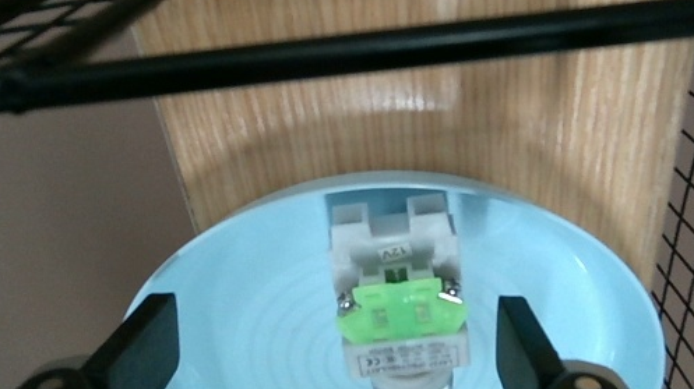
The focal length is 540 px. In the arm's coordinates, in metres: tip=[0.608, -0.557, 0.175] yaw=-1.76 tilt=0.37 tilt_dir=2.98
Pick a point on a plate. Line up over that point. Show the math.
Plate: pixel (240, 340)
Going straight down, the gripper lands at: (337, 326)
Offset right in the picture: about -0.037 m
Offset up in the picture: about -0.029 m
Picture right, in the arm's axes = (cos(yaw), sin(yaw)) = (cos(-1.76), sin(-1.76)) = (-0.188, -0.982)
Picture up, in the arm's axes = (-sin(yaw), cos(yaw)) = (0.982, -0.188)
Move = offset right * picture right + offset up * picture up = -0.037 * (-0.188, -0.982) + (-0.029) * (0.982, -0.188) = (-0.022, 0.042) m
Goal = tip + move = (0.608, -0.557) + (-0.022, 0.042) = (0.586, -0.515) m
Distance to move = sqrt((-0.022)^2 + 0.042^2) = 0.047 m
Lined up already (within 0.02 m)? 0.047 >= 0.02, so no
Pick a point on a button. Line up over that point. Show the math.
Button: pixel (395, 317)
Going straight down, the gripper lands at: (337, 326)
Offset right in the picture: about 0.017 m
Offset up in the picture: about 0.010 m
Picture right, in the arm's axes = (cos(yaw), sin(yaw)) = (cos(-1.76), sin(-1.76)) = (-0.188, -0.982)
Picture up, in the arm's axes = (-sin(yaw), cos(yaw)) = (0.982, -0.188)
Move = offset right * picture right + offset up * picture up = 0.017 * (-0.188, -0.982) + 0.010 * (0.982, -0.188) = (0.007, -0.019) m
Goal = tip + move = (0.608, -0.557) + (0.007, -0.019) = (0.615, -0.576) m
Distance to move = sqrt(0.007^2 + (-0.019)^2) = 0.02025 m
Lined up already (within 0.02 m)? 0.02025 >= 0.02, so no
